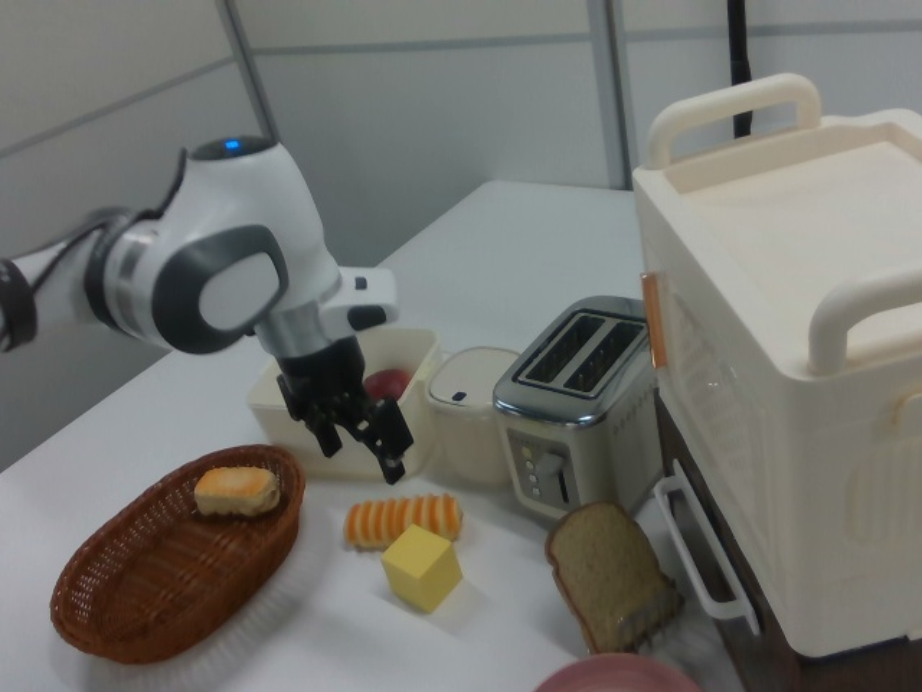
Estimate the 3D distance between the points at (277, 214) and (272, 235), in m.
0.017
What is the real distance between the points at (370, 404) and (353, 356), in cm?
4.6
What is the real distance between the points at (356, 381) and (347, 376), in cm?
1.2
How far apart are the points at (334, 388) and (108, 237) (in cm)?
22.6
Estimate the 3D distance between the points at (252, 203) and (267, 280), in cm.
5.9
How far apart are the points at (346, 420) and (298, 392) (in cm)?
5.3
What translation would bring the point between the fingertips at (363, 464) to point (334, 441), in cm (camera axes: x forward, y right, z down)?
2.3, -3.2, -2.1
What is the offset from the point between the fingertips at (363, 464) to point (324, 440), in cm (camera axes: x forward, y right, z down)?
1.2, -4.1, -2.3
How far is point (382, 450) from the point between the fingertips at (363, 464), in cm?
7.3
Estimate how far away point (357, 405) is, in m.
0.796
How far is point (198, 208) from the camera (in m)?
0.650
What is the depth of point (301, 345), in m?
0.743
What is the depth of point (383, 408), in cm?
78.3
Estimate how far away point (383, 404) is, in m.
0.784
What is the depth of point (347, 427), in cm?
81.3
